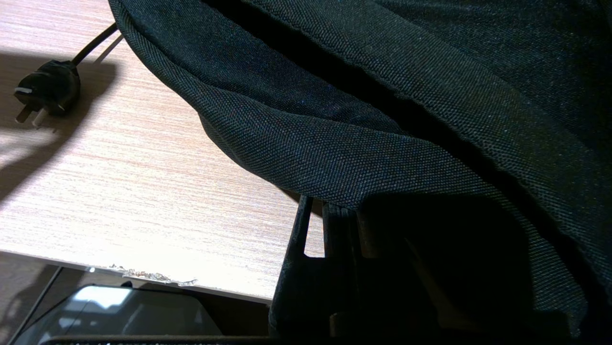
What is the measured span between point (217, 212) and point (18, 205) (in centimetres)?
12.6

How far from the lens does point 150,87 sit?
0.757 ft

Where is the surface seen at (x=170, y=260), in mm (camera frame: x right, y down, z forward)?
(-87, 53, 195)

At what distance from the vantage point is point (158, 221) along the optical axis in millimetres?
202

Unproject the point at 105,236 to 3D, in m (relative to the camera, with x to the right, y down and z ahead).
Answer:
(-0.129, 0.039, 0.196)

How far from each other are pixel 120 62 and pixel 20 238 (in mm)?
141

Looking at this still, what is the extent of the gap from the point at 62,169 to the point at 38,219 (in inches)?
1.35

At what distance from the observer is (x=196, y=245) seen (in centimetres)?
19.9

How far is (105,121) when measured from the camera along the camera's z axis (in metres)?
0.219

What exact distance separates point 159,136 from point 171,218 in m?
0.061

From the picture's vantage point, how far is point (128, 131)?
8.60 inches

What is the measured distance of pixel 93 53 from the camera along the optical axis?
0.804 ft

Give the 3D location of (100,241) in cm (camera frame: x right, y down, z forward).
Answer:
(-13.2, 4.2, 19.5)

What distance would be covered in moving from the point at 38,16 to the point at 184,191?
8.29 inches

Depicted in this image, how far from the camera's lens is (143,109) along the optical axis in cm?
22.4

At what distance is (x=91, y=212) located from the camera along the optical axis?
0.199 meters

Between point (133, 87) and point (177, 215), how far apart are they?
0.351 ft

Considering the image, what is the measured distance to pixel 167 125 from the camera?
0.727 ft
